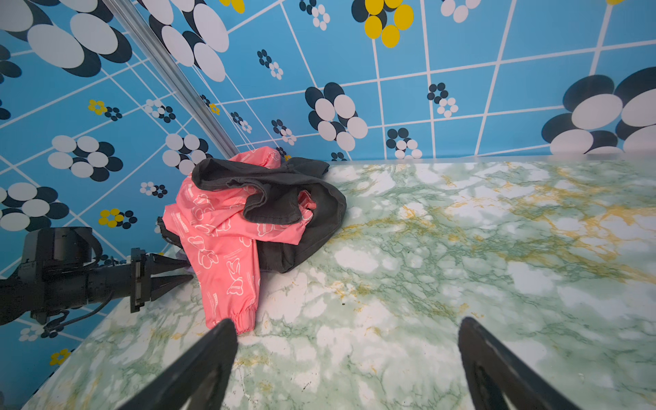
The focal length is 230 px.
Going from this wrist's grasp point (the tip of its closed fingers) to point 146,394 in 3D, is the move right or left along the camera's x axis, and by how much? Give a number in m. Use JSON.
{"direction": "left", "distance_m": 0.055}

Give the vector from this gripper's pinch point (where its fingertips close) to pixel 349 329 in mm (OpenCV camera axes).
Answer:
(9, 120, 226)

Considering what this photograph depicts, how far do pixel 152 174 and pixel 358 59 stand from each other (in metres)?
0.65

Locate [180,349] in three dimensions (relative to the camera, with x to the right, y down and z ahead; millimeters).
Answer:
(-280, 240, 390)

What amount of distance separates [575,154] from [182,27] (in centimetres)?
89.8

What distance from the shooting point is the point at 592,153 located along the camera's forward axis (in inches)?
15.63

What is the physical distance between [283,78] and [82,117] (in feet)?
1.61

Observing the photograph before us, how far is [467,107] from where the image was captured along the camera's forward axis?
0.44 metres

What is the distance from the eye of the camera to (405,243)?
1.255 ft

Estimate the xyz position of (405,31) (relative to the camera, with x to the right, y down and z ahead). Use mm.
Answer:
(104, -271, 395)

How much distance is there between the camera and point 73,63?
1.754 ft

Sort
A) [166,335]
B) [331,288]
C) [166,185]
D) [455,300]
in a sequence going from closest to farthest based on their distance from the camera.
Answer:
[455,300] → [331,288] → [166,335] → [166,185]

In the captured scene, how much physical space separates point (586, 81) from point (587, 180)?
14.0cm

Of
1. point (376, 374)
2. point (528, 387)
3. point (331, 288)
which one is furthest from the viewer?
point (331, 288)

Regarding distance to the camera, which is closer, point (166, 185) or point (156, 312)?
point (156, 312)

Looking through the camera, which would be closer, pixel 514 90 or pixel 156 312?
pixel 514 90

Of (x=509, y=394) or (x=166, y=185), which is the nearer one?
(x=509, y=394)

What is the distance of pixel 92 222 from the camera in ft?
1.88

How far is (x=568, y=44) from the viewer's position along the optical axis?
0.33 meters

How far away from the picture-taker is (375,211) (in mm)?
455

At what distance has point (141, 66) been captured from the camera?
63.0cm

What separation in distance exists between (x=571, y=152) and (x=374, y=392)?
49.6 centimetres

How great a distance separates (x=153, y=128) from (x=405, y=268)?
0.77 m

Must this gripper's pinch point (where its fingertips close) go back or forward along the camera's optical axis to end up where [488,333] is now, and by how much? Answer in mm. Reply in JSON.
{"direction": "back", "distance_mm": 18}

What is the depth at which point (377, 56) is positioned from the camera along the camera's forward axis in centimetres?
44.0

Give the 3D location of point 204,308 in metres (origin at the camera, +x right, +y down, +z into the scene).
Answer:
(-0.244, 0.180, 0.399)

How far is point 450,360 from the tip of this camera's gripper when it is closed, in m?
0.24
